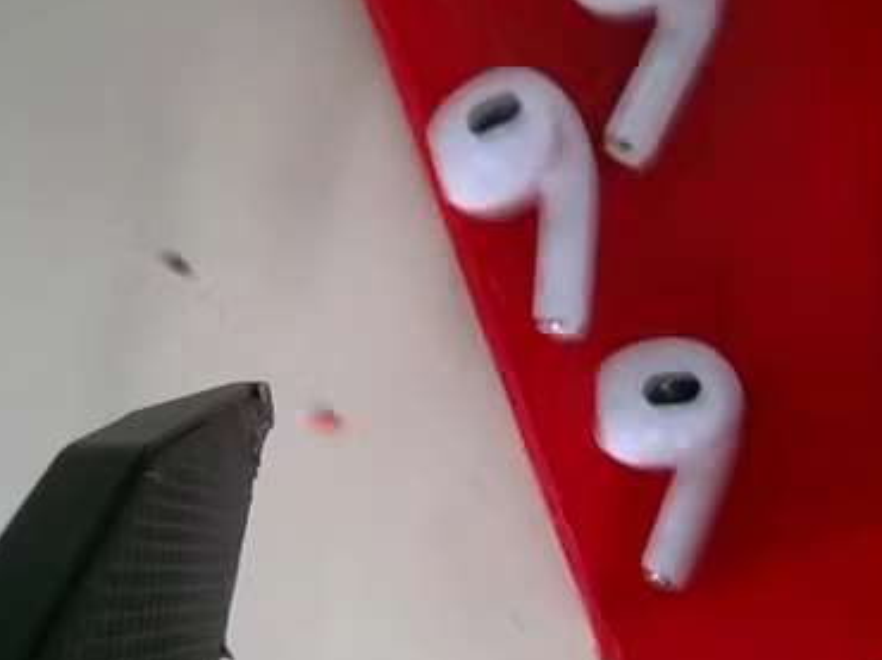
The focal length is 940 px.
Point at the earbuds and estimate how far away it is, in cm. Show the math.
Location: (663, 441)
Edge pixels: (669, 339), (669, 589)
Size in the image = 589 − 339 = 250 px
Physical size ≈ 3.4 cm
Depth = focal length × physical size ÷ size in the image = 940 × 3.4 ÷ 250 = 12.8 cm
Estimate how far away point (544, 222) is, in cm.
12.9
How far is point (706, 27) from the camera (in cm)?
13.2
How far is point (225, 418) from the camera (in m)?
0.091
